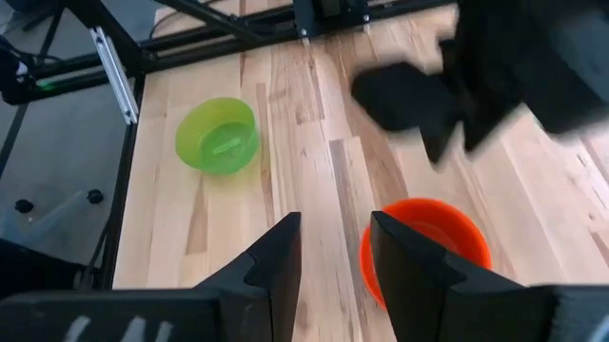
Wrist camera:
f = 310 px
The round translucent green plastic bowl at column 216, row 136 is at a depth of 47.9cm.
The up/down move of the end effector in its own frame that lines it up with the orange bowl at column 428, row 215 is 10.0cm down.
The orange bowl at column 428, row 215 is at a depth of 32.1cm.
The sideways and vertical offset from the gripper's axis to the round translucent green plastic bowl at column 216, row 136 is 15.7cm to the left and 6.1cm down.
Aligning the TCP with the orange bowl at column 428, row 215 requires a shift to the right.
